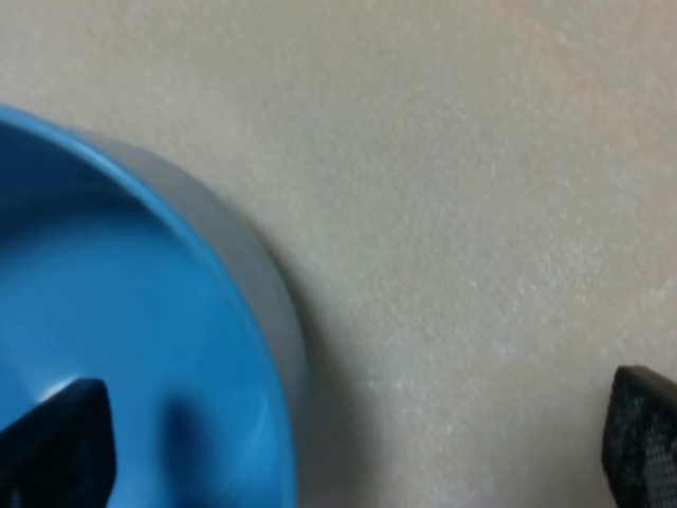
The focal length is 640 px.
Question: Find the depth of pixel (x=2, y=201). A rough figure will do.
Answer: ~13 centimetres.

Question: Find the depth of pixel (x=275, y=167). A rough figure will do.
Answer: ~14 centimetres.

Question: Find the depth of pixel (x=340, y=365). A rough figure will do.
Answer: ~15 centimetres.

